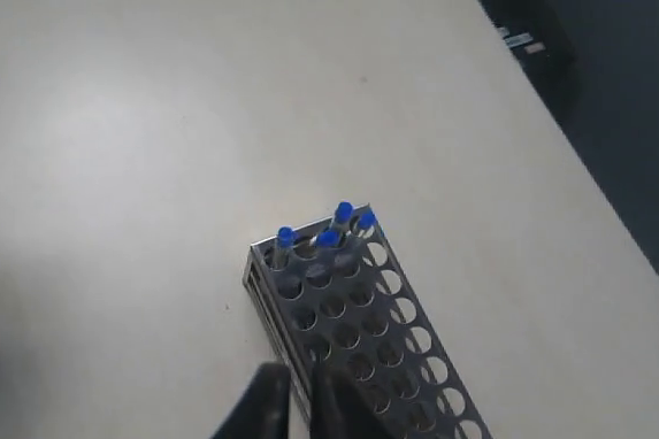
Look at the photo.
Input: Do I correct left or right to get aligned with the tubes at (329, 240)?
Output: Right, no doubt.
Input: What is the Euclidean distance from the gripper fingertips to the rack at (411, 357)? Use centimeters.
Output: About 33.3 cm straight-line.
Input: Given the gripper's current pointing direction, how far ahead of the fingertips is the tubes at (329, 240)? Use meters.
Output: Looks like 0.323 m.
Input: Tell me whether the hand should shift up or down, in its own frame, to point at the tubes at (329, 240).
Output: It's down.
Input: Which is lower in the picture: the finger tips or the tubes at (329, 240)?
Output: In the picture, the finger tips appear lower than the tubes at (329, 240).
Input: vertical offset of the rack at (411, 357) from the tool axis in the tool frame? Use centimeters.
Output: Move the gripper 15.8 cm down.
